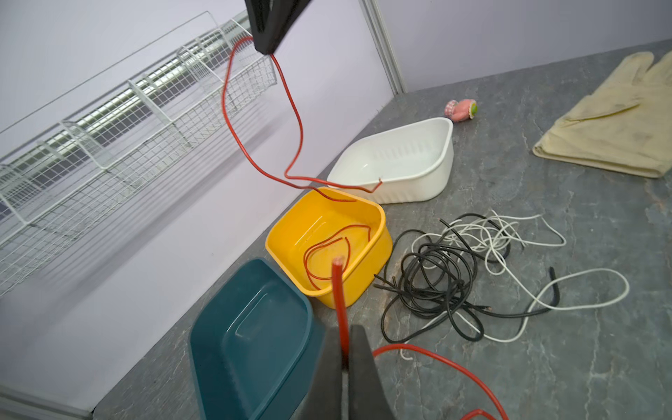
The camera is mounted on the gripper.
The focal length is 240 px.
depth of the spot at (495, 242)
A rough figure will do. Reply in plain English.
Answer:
The depth of the spot at (495, 242) is 30 centimeters.
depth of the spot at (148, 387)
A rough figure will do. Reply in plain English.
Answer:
The depth of the spot at (148, 387) is 46 centimeters.
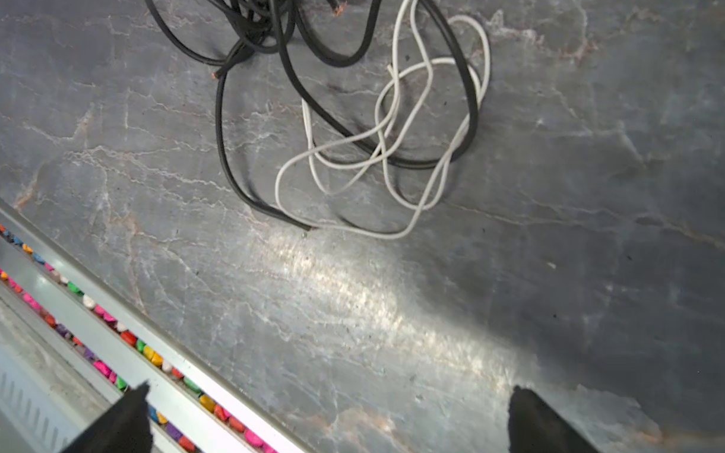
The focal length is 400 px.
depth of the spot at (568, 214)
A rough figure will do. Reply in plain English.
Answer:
The depth of the spot at (568, 214) is 15 centimeters.
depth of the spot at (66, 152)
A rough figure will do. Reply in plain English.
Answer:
The depth of the spot at (66, 152) is 25 centimeters.
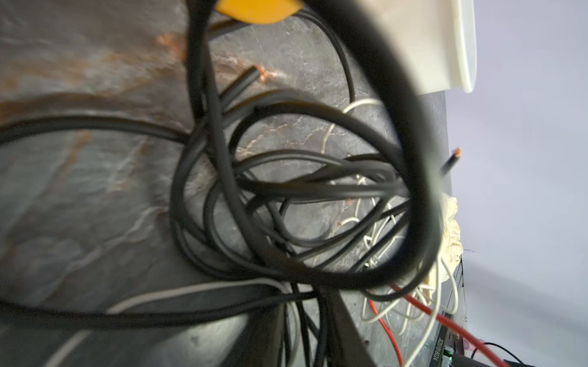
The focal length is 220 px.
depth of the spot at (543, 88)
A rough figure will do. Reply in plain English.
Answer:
The depth of the spot at (543, 88) is 40 centimeters.
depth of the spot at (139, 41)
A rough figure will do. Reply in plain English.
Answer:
The depth of the spot at (139, 41) is 7 centimeters.
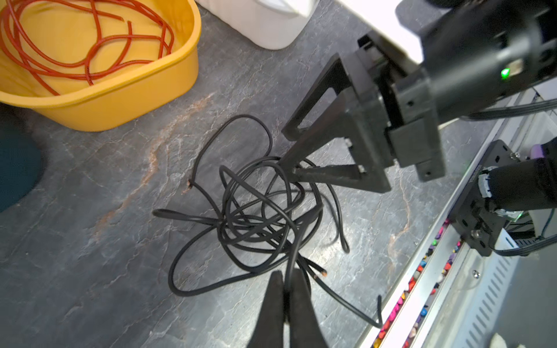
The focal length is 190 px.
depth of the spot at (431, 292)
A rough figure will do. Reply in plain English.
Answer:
The depth of the spot at (431, 292) is 25 centimeters.
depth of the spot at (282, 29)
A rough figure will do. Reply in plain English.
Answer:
The depth of the spot at (282, 29) is 24 centimeters.
